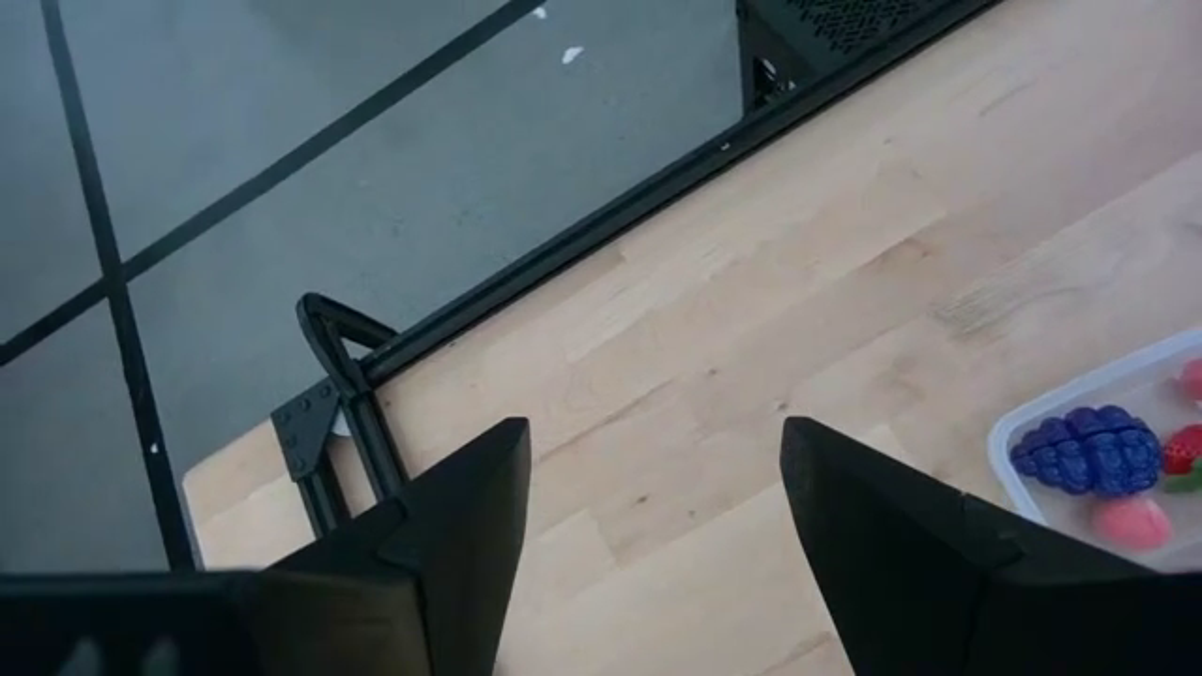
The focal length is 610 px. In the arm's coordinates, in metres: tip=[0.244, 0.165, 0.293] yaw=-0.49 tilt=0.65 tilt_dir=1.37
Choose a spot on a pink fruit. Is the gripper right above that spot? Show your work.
Pink fruit: at (1133, 526)
Where the gripper would land: (721, 494)
Gap right in the picture ≈ 0.214 m
Gap up in the picture ≈ -0.019 m
Picture right, in the arm's axes = (cos(yaw), sin(yaw)) = (cos(-0.49), sin(-0.49)) = (0.882, -0.471)
Picture up, in the arm's axes = (-sin(yaw), cos(yaw)) = (0.471, 0.882)
Move = gap right × picture right + gap up × picture up = 0.214 × (0.882, -0.471) + (-0.019) × (0.471, 0.882) = (0.180, -0.118) m
Goal = tip + move = (0.244, 0.165) + (0.180, -0.118) = (0.424, 0.047) m
Distance to move = √(0.180² + (-0.118)²) = 0.215 m
Lined up (within 0.02 m)? 0.215 ≥ 0.02, so no
